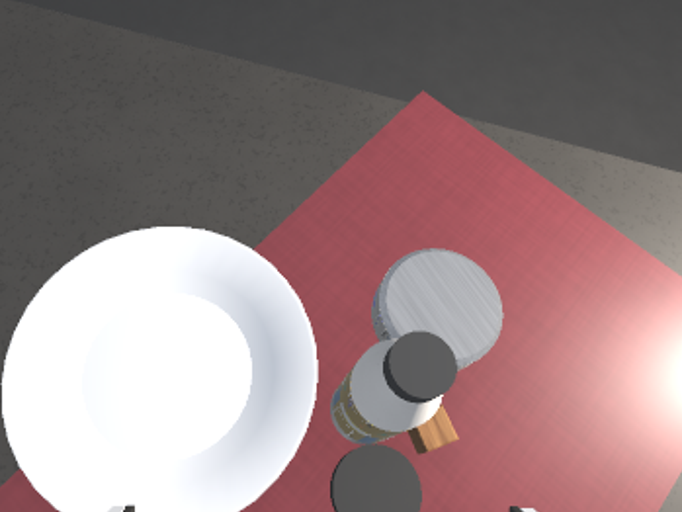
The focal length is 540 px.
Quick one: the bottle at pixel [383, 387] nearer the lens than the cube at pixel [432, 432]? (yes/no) yes
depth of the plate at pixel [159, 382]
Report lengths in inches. roughly 14.0 in
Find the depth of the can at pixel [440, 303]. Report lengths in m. roughly 0.376 m
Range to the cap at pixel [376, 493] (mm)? roughly 340 mm
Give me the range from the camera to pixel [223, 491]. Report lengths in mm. roughly 323 mm
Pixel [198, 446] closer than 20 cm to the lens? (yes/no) no
